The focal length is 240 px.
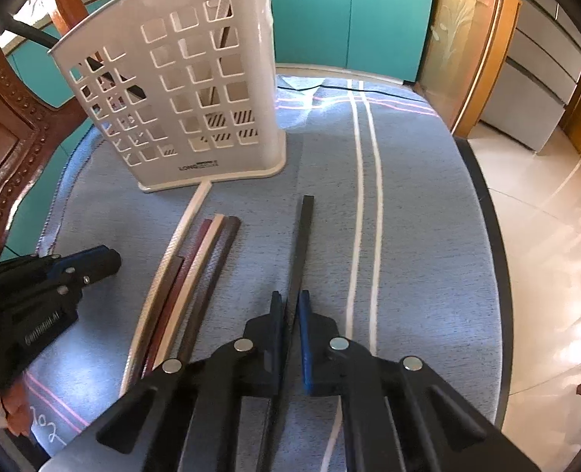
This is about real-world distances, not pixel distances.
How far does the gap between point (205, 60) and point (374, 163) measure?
5.19 inches

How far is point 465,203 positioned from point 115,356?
0.867ft

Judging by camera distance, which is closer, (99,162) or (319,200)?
(319,200)

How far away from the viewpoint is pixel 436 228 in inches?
5.24

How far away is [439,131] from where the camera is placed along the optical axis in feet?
0.582

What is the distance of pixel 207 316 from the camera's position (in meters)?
0.124

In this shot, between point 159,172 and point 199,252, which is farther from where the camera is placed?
point 159,172

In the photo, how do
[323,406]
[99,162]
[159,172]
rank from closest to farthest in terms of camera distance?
[323,406] → [159,172] → [99,162]

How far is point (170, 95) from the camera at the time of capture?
0.107 metres

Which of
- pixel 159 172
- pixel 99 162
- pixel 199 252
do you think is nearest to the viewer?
pixel 199 252

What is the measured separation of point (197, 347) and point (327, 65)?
1471mm

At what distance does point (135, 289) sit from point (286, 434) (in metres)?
0.130

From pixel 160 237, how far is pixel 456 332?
0.200 meters

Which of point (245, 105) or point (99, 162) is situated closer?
point (245, 105)

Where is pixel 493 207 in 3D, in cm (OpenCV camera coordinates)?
(78.2, -11.3, 66.4)

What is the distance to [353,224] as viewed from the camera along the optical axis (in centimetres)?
14.3

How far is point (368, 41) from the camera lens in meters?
0.904

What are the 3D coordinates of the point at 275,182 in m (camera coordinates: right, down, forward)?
(-0.011, -0.038, 0.167)

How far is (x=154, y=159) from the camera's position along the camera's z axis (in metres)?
0.151

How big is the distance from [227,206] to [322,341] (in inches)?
4.47

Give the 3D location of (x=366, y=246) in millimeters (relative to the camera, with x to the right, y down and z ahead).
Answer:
(45, 6, 136)

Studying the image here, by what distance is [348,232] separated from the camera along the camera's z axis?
0.142 meters

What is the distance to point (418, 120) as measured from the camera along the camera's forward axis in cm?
18.5
